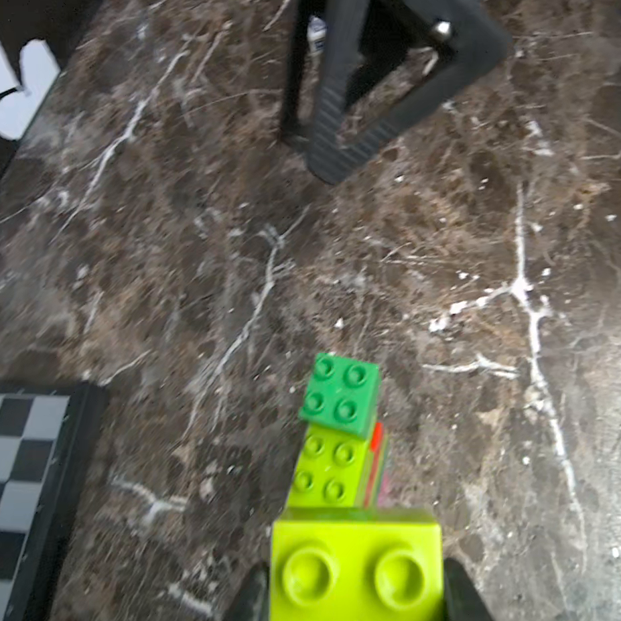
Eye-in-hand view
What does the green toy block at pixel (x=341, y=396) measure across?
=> 3.4cm
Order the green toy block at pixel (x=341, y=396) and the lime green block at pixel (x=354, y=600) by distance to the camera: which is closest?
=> the lime green block
